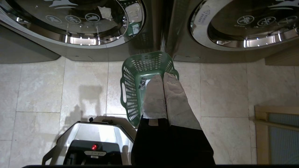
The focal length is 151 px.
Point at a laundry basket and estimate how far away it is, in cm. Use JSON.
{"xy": [140, 77], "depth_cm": 109.9}
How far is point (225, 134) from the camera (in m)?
1.03
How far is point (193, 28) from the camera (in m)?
0.60
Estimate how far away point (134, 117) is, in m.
0.86
